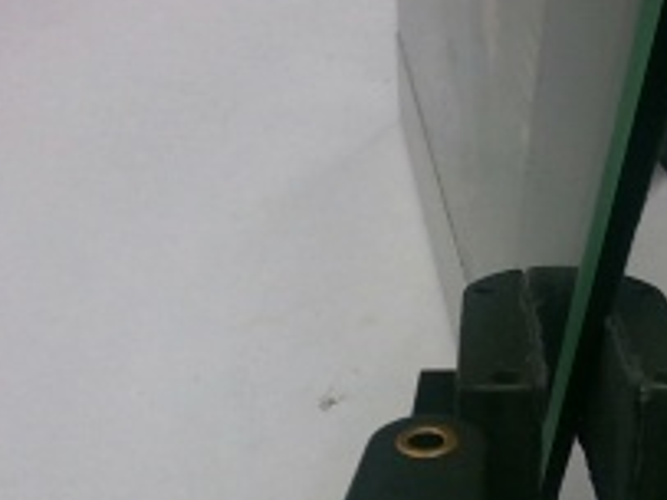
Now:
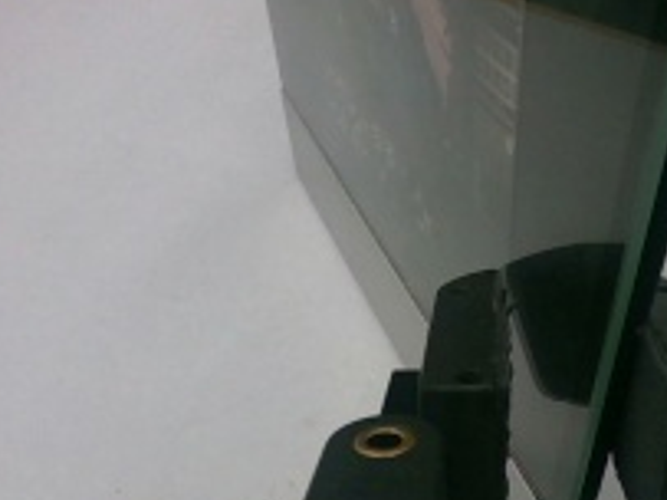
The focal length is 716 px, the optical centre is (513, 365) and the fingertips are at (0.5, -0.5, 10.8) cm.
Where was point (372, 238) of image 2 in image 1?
[439, 192]
